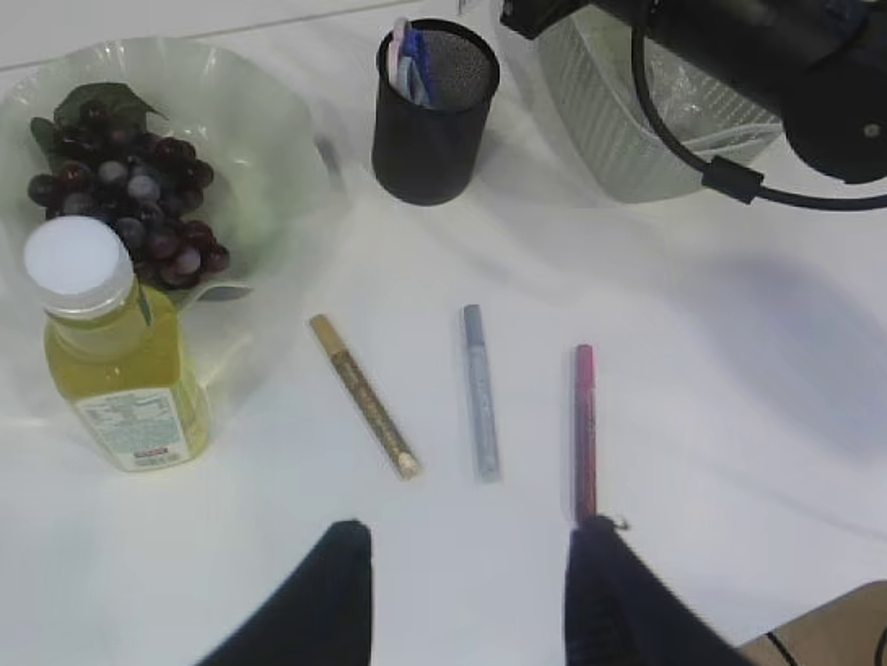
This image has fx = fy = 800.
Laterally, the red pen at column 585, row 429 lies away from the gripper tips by 8.3cm right.
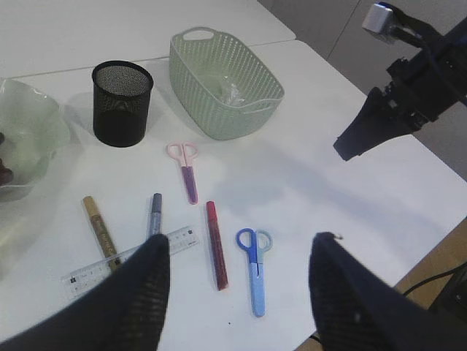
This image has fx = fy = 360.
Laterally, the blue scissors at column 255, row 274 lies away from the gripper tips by 2.3cm right.
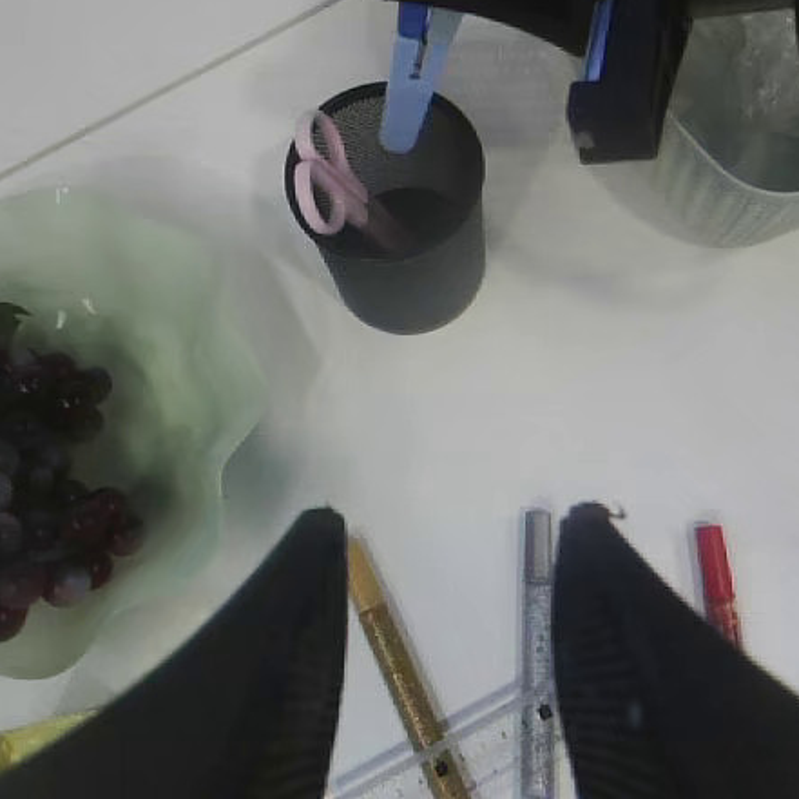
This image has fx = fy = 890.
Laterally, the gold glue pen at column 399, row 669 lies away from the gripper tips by 2.0cm left.
